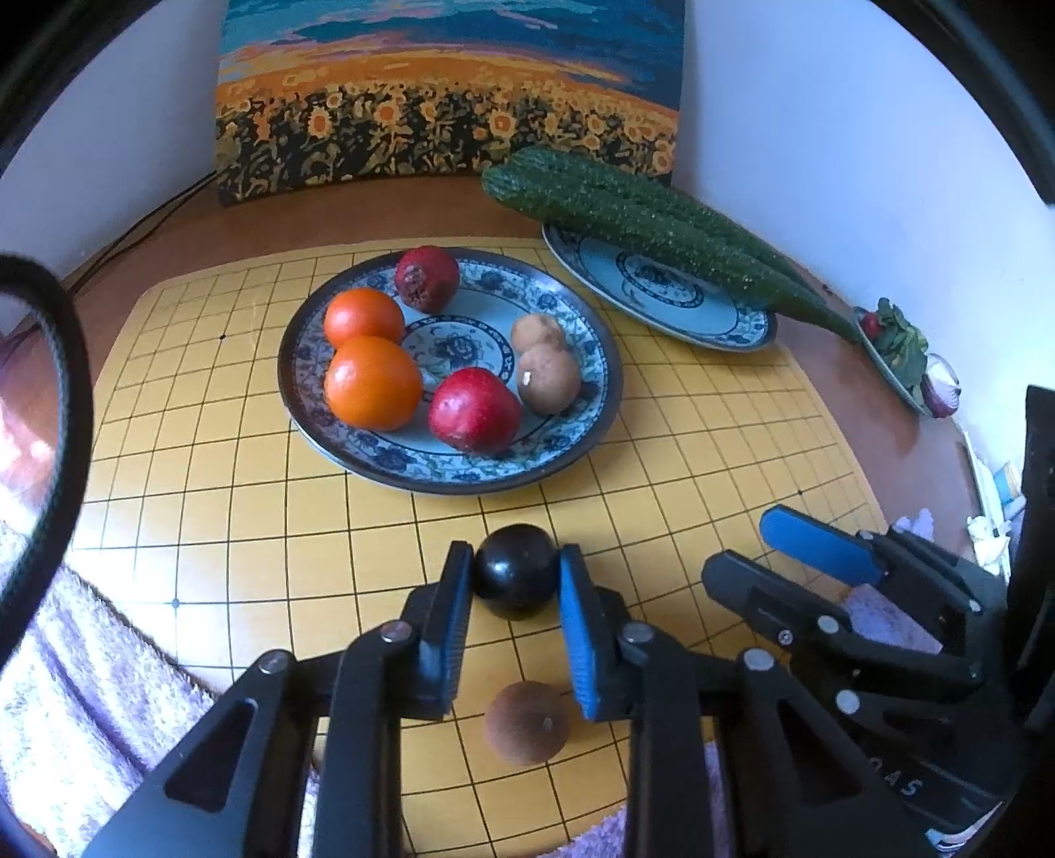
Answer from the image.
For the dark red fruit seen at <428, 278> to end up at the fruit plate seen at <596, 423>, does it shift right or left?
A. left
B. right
B
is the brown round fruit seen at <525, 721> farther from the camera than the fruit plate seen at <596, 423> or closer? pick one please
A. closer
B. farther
A
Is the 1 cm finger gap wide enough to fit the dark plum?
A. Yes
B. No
B
